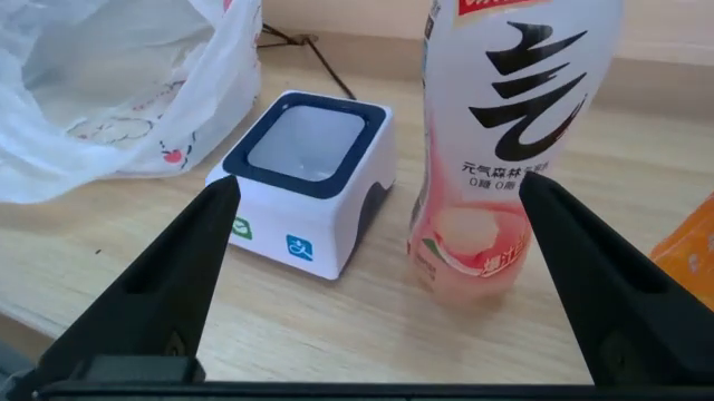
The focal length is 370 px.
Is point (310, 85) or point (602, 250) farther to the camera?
point (310, 85)

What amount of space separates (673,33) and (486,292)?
408mm

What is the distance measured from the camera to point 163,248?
0.087 m

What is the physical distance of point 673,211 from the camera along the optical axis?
0.881ft

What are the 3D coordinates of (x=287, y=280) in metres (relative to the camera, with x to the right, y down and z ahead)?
(-0.045, 0.054, 0.248)

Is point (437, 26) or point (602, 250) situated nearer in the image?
point (602, 250)

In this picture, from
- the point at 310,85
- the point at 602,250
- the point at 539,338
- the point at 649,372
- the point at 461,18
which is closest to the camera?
the point at 649,372

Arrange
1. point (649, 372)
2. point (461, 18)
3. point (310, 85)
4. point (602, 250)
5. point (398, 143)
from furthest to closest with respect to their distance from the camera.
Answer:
point (310, 85) > point (398, 143) > point (461, 18) > point (602, 250) > point (649, 372)

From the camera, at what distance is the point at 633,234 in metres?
0.258

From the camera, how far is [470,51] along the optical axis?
0.116 meters

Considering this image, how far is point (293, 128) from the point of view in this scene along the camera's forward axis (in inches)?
10.12

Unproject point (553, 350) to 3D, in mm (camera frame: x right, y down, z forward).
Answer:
(115, 86, 207)

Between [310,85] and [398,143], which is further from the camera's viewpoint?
[310,85]

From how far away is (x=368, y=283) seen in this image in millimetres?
243

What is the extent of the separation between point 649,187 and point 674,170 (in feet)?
0.107

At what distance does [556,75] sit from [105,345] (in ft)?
0.448

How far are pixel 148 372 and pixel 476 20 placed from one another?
120mm

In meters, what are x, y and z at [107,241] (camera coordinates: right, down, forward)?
(-0.191, 0.032, 0.281)

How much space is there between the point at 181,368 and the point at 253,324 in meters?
0.175

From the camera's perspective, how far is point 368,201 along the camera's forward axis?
25.3 cm

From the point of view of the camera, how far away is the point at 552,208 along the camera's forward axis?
10.2 centimetres

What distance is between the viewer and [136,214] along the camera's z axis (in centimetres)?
30.0

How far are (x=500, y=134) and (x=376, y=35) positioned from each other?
1.565 feet
